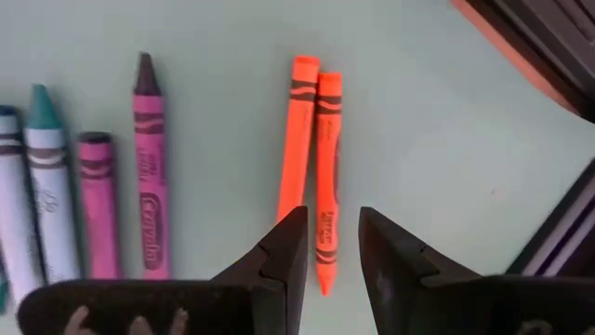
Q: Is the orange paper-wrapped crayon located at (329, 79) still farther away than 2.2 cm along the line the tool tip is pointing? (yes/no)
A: no
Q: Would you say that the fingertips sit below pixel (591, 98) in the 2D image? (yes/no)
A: yes
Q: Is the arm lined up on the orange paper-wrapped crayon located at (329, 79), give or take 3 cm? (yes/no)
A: no
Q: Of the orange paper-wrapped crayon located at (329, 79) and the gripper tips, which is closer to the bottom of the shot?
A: the gripper tips
